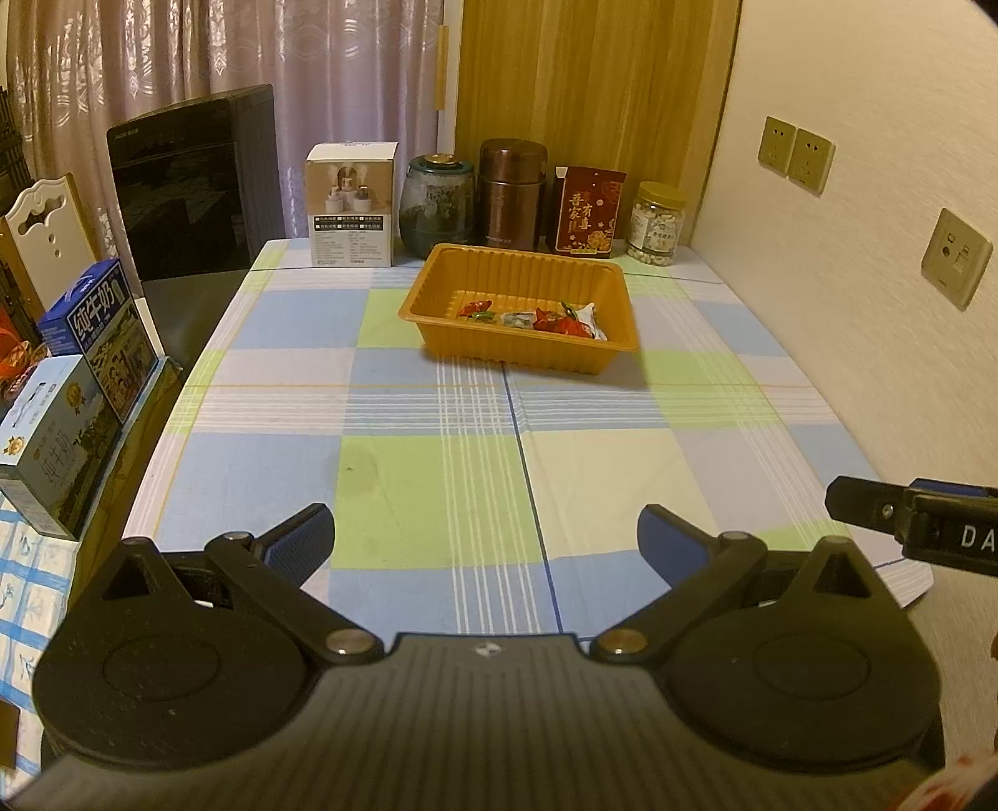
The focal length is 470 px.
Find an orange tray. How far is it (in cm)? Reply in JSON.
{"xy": [459, 274], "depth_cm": 67.6}
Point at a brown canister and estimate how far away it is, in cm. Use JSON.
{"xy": [511, 165], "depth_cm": 67.3}
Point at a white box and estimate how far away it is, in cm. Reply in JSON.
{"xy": [348, 178], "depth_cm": 61.7}
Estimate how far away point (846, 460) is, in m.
0.471
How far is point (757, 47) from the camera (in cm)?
55.6
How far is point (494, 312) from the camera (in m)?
0.639
